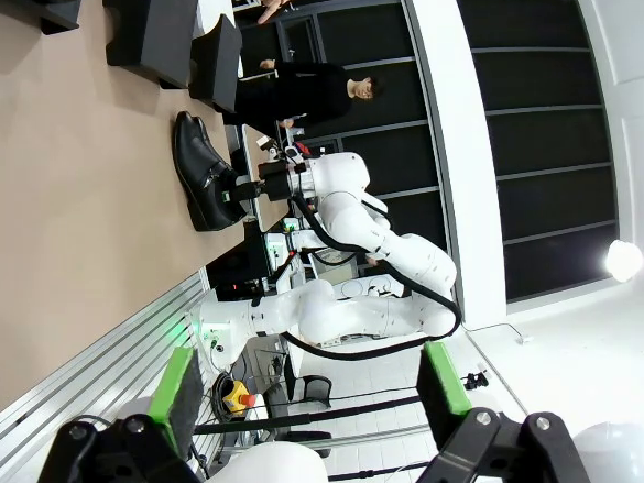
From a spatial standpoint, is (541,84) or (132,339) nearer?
(132,339)

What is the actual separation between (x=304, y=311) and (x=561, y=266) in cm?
441.6

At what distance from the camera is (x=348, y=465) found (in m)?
2.556

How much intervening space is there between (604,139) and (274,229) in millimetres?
4201

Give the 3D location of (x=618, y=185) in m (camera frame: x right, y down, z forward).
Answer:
(3.626, -0.686, 3.906)

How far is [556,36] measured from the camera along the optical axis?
380.0 centimetres

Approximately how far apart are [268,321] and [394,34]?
4.282 m

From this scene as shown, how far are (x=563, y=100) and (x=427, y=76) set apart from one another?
1.693 metres

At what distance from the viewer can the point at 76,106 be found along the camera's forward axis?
1.464ft

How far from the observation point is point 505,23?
3865 millimetres

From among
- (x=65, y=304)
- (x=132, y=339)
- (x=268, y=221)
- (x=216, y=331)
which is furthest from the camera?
(x=268, y=221)

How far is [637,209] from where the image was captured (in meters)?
3.555

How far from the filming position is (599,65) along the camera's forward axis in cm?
365.0

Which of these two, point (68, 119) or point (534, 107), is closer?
point (68, 119)

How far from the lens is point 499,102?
13.292 ft

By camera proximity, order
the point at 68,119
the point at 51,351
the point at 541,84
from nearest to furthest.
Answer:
the point at 51,351 < the point at 68,119 < the point at 541,84

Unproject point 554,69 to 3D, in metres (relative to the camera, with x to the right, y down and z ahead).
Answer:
(2.777, -2.041, 3.890)

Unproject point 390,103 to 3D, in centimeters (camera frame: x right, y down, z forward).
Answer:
(79.6, -159.5, 440.7)

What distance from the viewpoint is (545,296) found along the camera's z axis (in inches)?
167.38

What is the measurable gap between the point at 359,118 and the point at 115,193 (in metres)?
4.235

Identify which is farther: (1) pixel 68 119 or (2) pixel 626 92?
(2) pixel 626 92

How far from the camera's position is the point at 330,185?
856 millimetres

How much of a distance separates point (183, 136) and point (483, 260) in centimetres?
412.7
